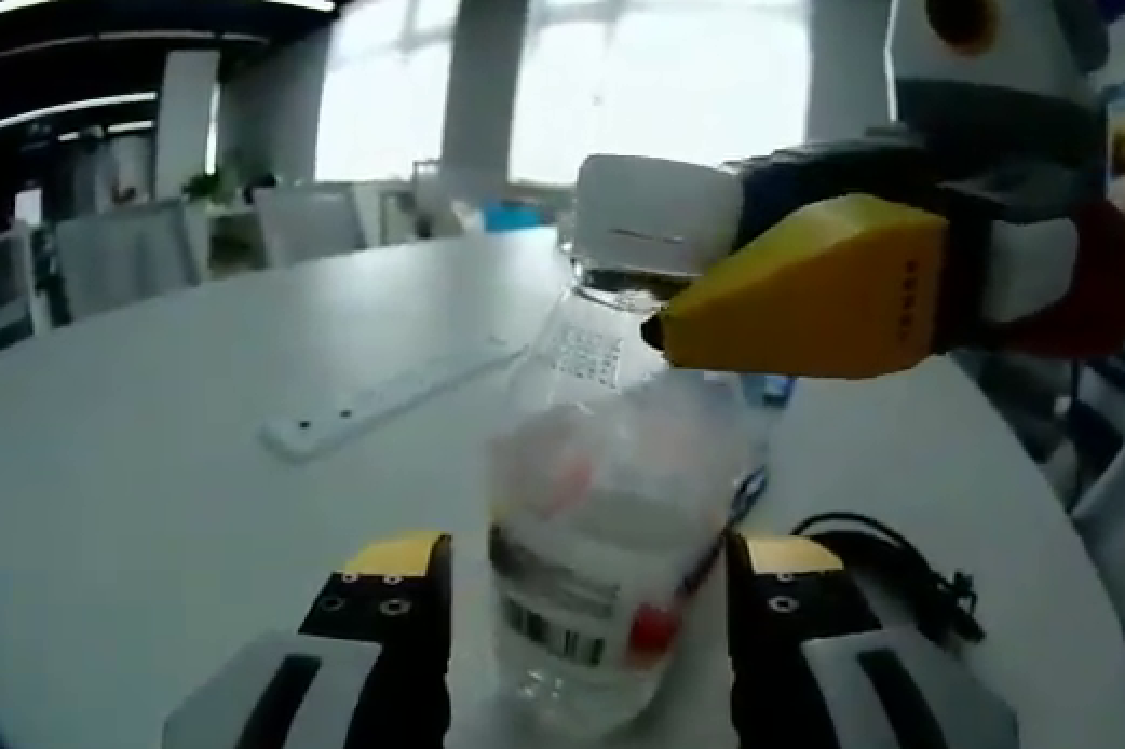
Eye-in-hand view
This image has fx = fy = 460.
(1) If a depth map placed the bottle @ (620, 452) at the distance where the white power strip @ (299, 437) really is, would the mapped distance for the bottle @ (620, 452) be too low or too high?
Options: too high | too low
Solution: too high
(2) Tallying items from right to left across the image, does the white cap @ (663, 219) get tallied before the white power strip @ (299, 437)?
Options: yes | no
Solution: yes
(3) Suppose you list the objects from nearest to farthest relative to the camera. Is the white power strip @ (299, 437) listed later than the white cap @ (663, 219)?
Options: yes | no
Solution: yes
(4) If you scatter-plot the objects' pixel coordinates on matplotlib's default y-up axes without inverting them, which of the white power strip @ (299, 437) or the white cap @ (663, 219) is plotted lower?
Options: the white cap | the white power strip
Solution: the white cap
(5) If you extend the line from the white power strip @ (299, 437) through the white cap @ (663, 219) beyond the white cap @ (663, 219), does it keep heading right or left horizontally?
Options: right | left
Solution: right
